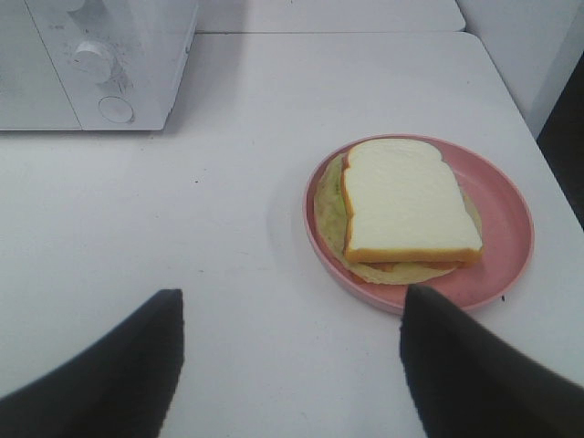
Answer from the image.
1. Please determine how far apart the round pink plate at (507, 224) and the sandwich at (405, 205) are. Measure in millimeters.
approximately 112 mm
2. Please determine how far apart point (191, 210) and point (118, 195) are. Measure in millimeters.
approximately 81 mm
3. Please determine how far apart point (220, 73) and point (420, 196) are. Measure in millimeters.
approximately 351 mm
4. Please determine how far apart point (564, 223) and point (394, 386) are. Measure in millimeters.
approximately 249 mm
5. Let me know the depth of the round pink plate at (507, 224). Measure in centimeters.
approximately 43.5 cm
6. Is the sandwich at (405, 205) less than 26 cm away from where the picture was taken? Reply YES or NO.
NO
